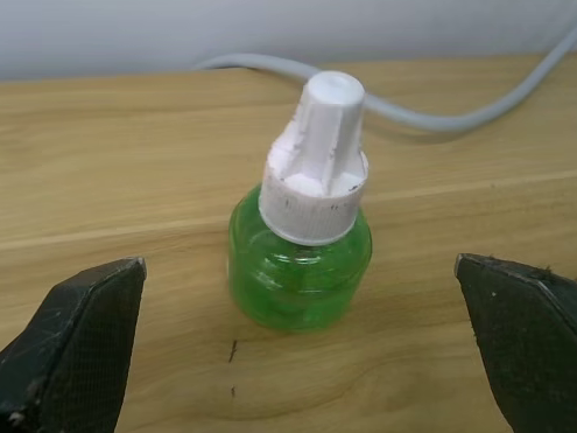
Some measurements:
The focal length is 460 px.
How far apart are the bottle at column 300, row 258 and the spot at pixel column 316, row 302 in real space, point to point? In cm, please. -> 1.7 centimetres
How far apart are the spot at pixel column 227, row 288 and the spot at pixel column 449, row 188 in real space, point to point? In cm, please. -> 10.8 centimetres
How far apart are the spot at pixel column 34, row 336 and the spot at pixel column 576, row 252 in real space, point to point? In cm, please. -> 19.6 centimetres
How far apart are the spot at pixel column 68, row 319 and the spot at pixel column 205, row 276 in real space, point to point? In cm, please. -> 8.6 centimetres
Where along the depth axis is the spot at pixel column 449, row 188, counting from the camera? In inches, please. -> 7.9 inches
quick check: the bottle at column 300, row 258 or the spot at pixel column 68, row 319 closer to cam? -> the spot at pixel column 68, row 319
